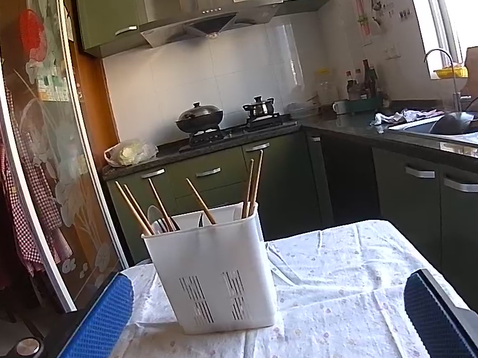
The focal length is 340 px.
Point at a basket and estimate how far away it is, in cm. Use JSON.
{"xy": [214, 270], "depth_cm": 39.6}
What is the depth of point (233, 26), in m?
2.33
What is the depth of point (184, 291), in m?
0.41
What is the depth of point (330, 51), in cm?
243.5
